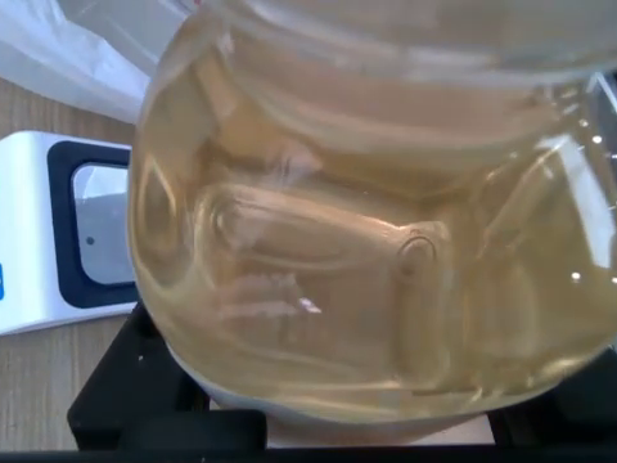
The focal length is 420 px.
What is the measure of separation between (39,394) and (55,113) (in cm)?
16.9

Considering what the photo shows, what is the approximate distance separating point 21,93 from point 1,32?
0.208ft

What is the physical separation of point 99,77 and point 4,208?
8.2cm

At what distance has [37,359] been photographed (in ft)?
0.736

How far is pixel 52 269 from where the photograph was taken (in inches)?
7.28

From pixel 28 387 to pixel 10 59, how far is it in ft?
0.560

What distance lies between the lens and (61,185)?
0.198 meters

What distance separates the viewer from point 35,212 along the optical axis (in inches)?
7.36

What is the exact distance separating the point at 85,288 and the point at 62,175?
0.056 metres

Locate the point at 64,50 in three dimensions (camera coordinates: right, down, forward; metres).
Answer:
(-0.121, -0.090, 0.204)

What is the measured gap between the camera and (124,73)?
0.230m

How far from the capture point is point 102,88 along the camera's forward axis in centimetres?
22.2

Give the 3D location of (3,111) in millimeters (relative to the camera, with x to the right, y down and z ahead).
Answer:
(-176, -69, 236)

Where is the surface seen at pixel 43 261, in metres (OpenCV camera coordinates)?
(-0.118, 0.013, 0.184)

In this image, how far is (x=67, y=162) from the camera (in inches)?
8.00

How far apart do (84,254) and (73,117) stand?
0.123m

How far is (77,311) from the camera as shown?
0.620 ft

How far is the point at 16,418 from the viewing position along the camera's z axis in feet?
0.691
